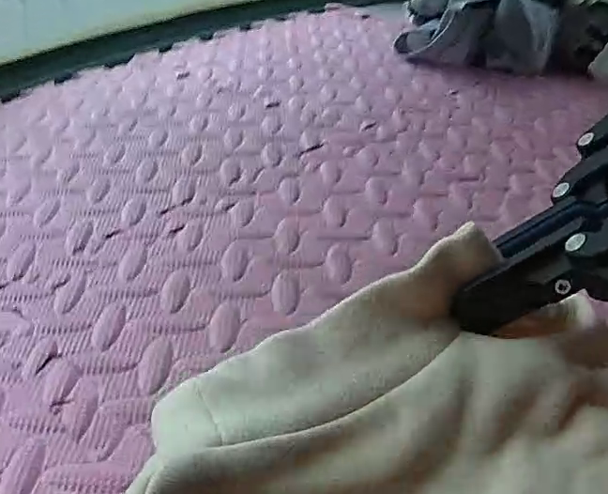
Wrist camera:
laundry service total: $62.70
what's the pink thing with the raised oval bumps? it's a textured mat covering the surface.
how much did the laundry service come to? $62.70
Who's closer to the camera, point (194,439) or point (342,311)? Point (194,439) is closest.
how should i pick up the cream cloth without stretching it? pinch a thick fold and lift slowly
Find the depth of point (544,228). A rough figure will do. 22 centimeters from the camera.
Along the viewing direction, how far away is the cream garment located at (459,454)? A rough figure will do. The cream garment located at (459,454) sits about 19 centimeters away.
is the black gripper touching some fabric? yes, it is
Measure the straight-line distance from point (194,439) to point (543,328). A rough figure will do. Around 13 centimeters.
